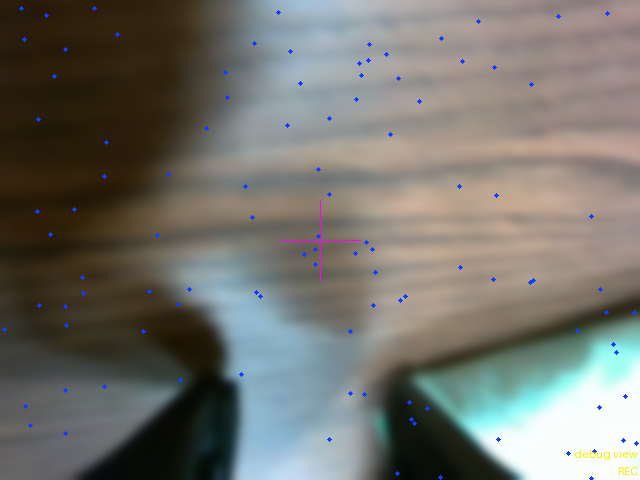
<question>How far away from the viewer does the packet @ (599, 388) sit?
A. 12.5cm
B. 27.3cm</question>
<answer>A</answer>
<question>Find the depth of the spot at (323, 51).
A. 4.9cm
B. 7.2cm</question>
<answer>B</answer>
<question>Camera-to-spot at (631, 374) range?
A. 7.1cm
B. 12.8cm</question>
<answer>B</answer>
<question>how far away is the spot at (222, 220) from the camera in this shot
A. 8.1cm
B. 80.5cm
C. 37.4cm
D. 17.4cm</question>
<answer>A</answer>
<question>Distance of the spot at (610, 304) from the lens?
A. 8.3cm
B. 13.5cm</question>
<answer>B</answer>
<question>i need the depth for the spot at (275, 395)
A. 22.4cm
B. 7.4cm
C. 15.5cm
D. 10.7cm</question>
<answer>D</answer>
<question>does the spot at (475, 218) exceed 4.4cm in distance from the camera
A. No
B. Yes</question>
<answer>B</answer>
